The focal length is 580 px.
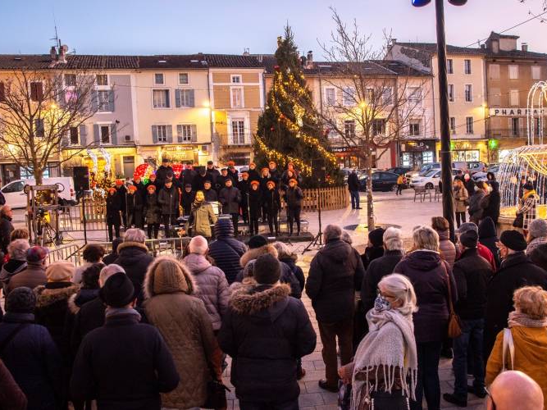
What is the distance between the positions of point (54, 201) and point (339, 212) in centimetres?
1036

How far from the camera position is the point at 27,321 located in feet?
13.4

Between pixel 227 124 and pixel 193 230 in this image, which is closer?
pixel 193 230

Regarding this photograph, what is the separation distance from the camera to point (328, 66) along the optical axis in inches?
1975

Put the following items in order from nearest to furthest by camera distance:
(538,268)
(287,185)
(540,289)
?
1. (540,289)
2. (538,268)
3. (287,185)

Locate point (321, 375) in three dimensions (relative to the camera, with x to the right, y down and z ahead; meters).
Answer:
(0.51, 1.83, 6.21)

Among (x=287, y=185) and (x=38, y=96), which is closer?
(x=287, y=185)

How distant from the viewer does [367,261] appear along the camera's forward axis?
6.72 meters

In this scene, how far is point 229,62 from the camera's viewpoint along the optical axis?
48477 millimetres

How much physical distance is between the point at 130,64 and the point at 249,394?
1813 inches

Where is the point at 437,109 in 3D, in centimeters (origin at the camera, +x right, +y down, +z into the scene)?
(1511, -881, 5286)

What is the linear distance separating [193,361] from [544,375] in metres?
2.46

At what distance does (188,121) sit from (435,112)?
2219 centimetres

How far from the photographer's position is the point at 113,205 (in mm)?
15541

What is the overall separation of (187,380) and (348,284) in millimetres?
1959

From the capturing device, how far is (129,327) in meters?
3.70

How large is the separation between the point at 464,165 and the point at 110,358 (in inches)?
1524

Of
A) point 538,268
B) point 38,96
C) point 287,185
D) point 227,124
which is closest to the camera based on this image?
point 538,268

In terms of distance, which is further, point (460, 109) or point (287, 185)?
point (460, 109)

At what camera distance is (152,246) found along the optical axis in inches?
464

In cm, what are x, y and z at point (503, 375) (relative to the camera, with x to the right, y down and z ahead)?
(100, 75, 249)

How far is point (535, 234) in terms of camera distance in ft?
19.0

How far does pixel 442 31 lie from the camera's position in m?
7.93
